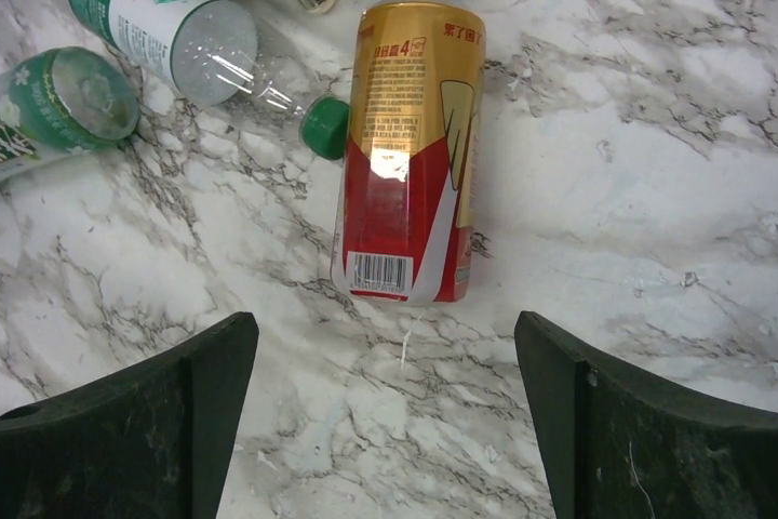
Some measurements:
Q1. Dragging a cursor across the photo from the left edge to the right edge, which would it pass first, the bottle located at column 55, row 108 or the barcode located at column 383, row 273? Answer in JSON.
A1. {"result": "the bottle"}

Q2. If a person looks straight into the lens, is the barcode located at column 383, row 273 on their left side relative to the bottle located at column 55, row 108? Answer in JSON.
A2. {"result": "yes"}

